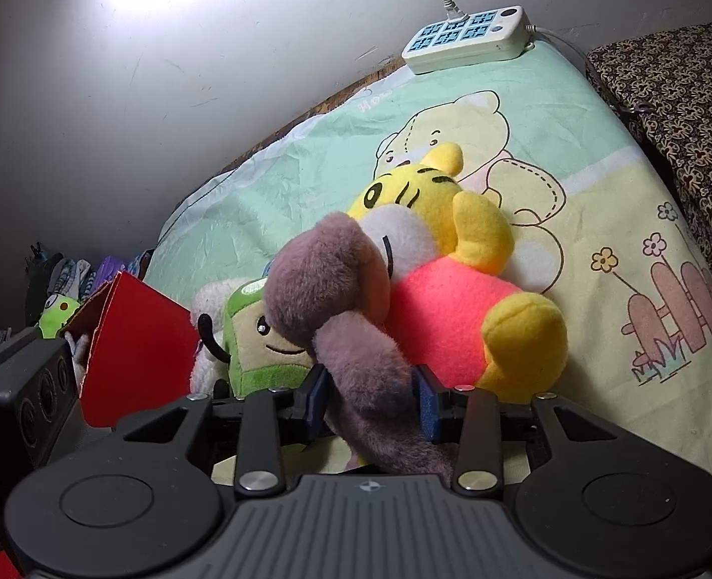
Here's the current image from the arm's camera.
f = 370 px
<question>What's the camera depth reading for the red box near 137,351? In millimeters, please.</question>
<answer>324 millimeters</answer>
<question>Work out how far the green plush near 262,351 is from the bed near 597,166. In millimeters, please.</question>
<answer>275 millimeters</answer>
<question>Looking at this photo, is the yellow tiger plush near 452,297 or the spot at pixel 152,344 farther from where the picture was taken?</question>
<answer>the spot at pixel 152,344</answer>
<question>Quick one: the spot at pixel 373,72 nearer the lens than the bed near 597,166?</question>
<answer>no</answer>
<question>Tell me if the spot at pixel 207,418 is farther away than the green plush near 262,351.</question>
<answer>no</answer>
